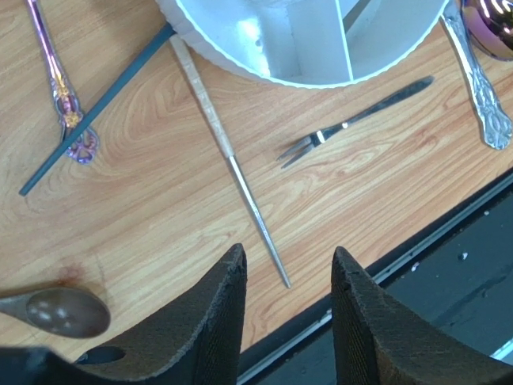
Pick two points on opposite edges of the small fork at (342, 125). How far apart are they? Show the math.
Physical span ~ 12.0 cm
Endpoints: (283, 159), (429, 76)
Span in the image = sqrt((429 - 283)**2 + (159 - 76)**2) = 168 px
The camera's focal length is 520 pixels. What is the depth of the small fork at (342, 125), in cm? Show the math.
Distance = focal length * physical span / span in the image = 520 * 12.0 / 168 = 37.1 cm
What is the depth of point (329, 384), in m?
0.394
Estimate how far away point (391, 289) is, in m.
0.392
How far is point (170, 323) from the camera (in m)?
0.088
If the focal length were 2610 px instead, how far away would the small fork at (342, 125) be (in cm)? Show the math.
Distance = focal length * physical span / span in the image = 2610 * 12.0 / 168 = 186.4 cm
